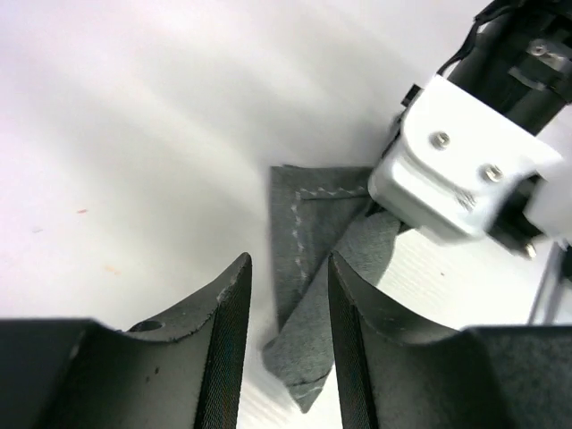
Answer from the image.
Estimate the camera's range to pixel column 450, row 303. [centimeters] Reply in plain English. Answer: Along the camera's viewing axis, pixel column 450, row 303 is 29.9 centimeters out.
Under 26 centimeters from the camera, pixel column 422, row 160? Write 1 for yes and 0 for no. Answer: 1
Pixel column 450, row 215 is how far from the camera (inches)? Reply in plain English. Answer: From the lens, pixel column 450, row 215 is about 4.6 inches away.
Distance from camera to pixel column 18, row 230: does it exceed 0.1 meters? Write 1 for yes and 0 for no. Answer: 1
